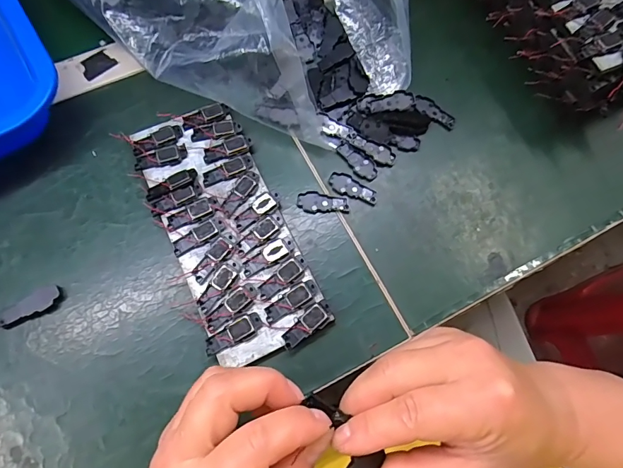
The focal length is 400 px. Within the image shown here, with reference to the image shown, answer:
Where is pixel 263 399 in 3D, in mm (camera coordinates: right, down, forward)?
(-22, 76, 184)

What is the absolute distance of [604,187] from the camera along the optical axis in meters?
0.32

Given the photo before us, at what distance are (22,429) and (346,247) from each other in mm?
235

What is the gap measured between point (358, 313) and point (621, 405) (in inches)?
6.07

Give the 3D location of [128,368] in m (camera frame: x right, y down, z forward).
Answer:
(-0.119, 0.087, 0.261)

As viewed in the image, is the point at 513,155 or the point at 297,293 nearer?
the point at 297,293

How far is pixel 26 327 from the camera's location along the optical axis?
0.27 m

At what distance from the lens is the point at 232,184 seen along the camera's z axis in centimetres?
29.9

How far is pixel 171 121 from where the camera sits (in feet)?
1.04

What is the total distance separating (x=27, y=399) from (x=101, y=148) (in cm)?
18.4

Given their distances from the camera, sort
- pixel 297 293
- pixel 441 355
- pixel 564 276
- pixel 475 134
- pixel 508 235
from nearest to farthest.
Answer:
pixel 441 355, pixel 297 293, pixel 508 235, pixel 475 134, pixel 564 276

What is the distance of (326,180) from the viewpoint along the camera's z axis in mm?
312

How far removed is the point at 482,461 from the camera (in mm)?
185

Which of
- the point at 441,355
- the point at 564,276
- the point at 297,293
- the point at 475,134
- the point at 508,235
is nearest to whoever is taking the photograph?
the point at 441,355

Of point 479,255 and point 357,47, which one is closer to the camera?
point 479,255

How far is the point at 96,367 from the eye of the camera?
0.845 feet

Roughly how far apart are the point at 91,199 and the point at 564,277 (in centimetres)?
111.7

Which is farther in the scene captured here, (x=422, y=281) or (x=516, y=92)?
(x=516, y=92)

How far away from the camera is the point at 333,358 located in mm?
267

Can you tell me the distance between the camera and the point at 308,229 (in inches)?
11.72

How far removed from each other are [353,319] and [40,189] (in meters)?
0.25

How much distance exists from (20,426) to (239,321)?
0.476 ft

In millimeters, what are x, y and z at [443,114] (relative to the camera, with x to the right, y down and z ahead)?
(110, -100, 334)
